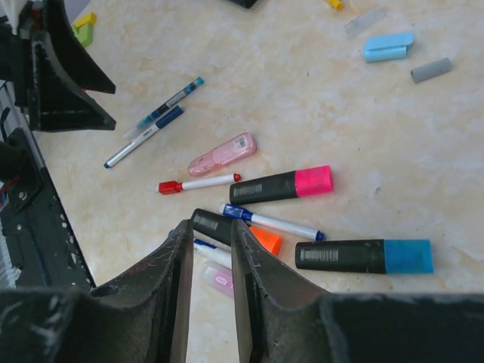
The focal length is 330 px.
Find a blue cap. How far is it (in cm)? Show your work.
Pixel: (407, 252)
Opposite edges: (408, 240), (408, 273)
Span in the image = 273 − 240 = 33 px
Real span ≈ 2.5 cm
Distance = focal length × real span ÷ span in the image = 330 × 2.5 ÷ 33 = 25.0 cm
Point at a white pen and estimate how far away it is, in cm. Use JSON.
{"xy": [175, 112], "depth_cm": 44.2}
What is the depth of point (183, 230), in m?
0.129
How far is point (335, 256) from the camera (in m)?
0.275
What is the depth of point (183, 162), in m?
0.416
